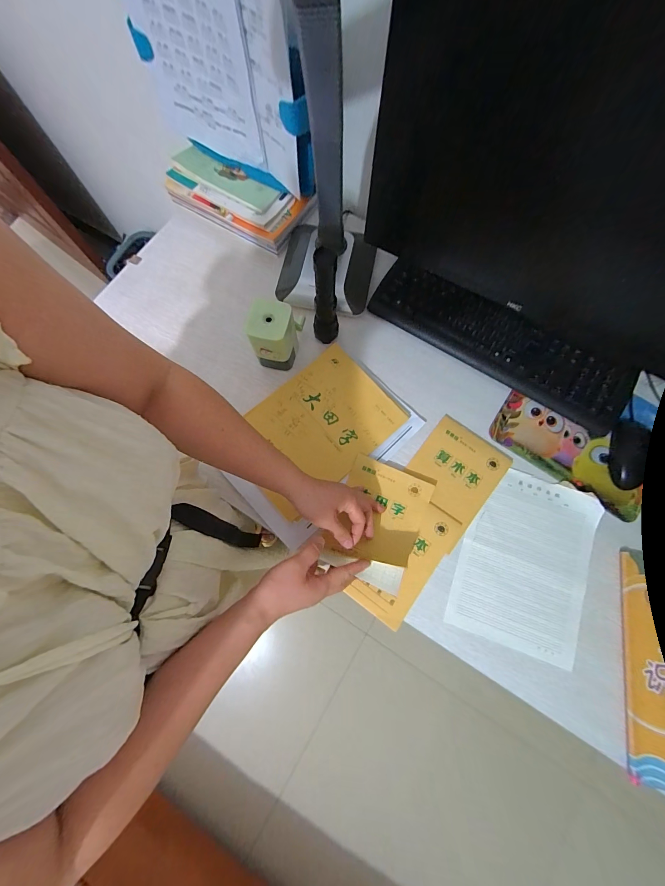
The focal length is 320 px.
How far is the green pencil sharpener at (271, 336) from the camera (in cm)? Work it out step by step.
Edges: (275, 300), (275, 369)
Actual size: about 11.3 cm
Size in the image = 369 - 300 = 69 px
Distance from the camera = focal length * actual size / size in the image = 320 * 11.3 / 69 = 52.4 cm
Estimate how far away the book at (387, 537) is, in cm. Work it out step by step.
Edges: (408, 473), (366, 584)
Actual size: about 17.4 cm
Size in the image = sqrt((408 - 366)^2 + (584 - 473)^2) = 119 px
Distance from the camera = focal length * actual size / size in the image = 320 * 17.4 / 119 = 46.8 cm
